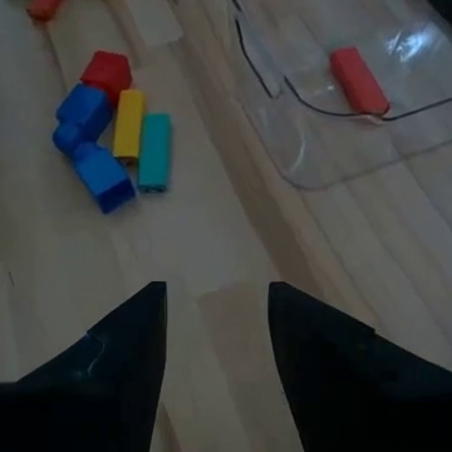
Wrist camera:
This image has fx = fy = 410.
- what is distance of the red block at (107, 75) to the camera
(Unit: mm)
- 372 millimetres
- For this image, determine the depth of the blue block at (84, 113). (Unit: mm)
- 354 millimetres
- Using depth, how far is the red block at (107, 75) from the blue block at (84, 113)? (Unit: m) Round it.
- 0.05 metres
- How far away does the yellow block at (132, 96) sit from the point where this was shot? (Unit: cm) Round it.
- 38 centimetres
